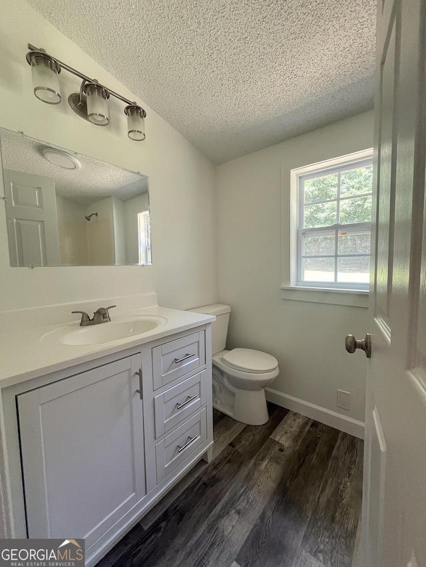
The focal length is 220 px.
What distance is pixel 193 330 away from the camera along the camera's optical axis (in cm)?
124

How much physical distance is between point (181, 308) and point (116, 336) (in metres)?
0.67

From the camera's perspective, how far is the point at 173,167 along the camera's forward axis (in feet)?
5.77

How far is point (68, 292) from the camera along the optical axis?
1.25 m

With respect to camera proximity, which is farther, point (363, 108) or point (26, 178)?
point (363, 108)

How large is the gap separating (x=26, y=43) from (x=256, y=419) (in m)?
2.55

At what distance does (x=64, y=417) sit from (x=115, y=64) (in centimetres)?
182

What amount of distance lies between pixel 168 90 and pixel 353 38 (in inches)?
39.4

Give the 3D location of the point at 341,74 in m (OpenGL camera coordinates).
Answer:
(0.68, 1.10, -1.19)

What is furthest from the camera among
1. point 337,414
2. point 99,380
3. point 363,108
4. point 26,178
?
point 337,414

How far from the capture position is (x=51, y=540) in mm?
743

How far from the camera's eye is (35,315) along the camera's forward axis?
1.13 meters

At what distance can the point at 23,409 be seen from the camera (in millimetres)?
677

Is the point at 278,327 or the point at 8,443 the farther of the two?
the point at 278,327

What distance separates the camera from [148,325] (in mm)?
1318

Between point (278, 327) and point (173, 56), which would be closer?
point (173, 56)

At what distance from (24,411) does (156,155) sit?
1.63 m

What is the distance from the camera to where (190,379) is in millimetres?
1227

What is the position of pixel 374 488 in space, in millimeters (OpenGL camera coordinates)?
(416, -528, -579)

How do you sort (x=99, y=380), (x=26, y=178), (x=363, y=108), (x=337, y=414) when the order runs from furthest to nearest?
(x=337, y=414) → (x=363, y=108) → (x=26, y=178) → (x=99, y=380)

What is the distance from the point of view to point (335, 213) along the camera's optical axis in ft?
5.30

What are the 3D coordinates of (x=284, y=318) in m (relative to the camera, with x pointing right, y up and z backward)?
(0.58, -0.28, -1.82)

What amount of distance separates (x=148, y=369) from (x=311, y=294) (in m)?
1.24
